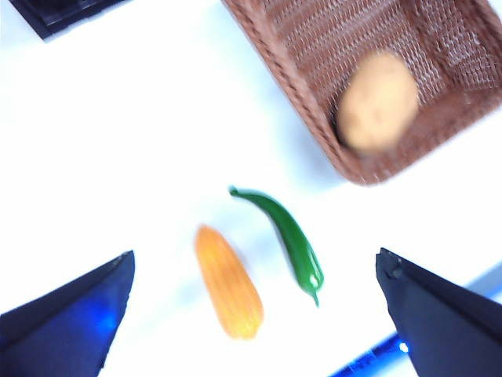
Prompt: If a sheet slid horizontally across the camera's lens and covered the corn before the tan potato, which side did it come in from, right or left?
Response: left

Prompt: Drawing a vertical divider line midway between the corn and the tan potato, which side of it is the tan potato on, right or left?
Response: right

